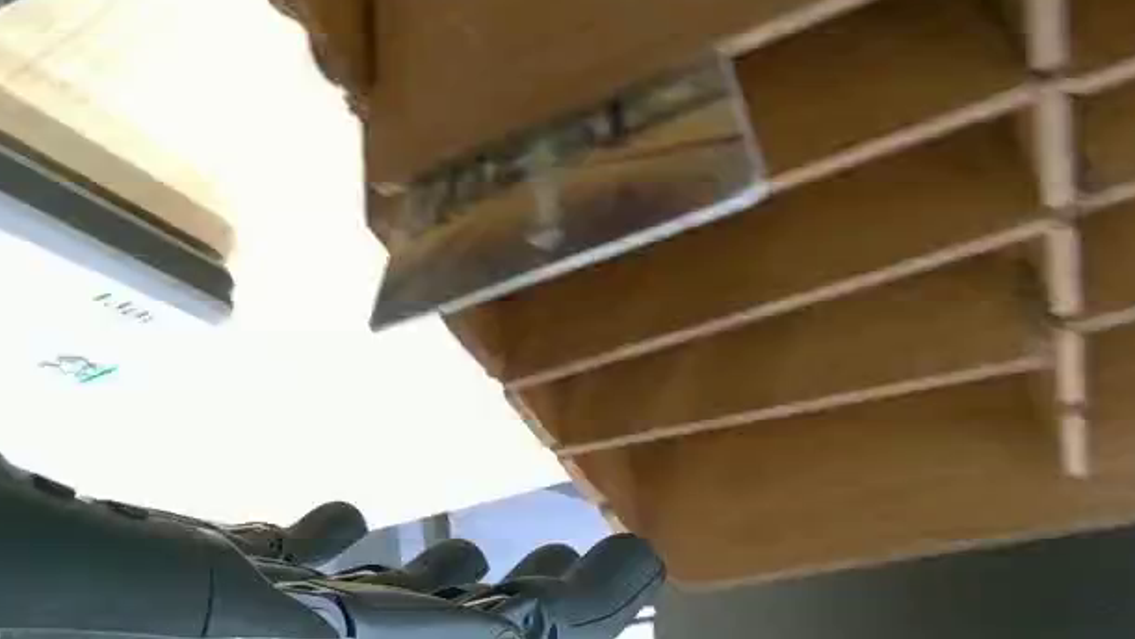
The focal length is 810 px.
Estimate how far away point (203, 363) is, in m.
0.39
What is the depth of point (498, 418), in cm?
52.0
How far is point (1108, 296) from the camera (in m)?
0.14
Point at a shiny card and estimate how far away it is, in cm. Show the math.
Position in the image: (565, 192)
Edge pixels: (388, 265), (747, 118)
Size in the image = √((747 − 388)² + (265 − 118)²) = 388 px
Physical size ≈ 5.4 cm
Distance = focal length × physical size ÷ size in the image = 810 × 5.4 ÷ 388 = 11.3 cm
